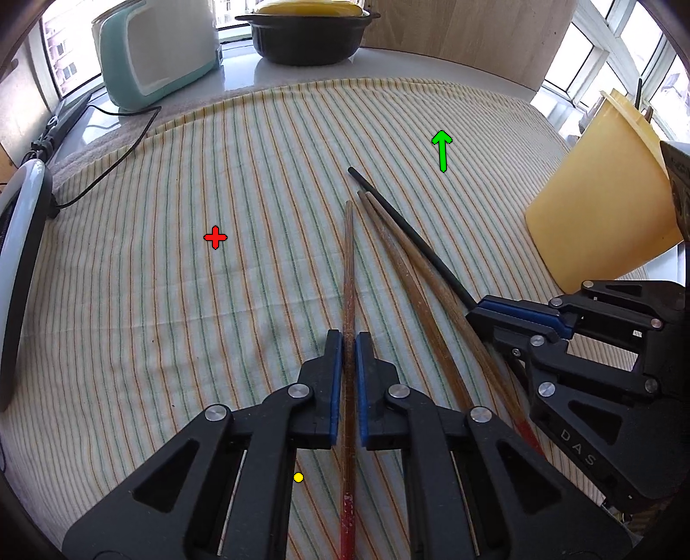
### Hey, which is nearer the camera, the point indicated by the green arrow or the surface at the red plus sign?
surface at the red plus sign

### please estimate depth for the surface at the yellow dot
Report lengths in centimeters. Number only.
9.7

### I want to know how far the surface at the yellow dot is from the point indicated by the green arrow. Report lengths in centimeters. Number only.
28.5

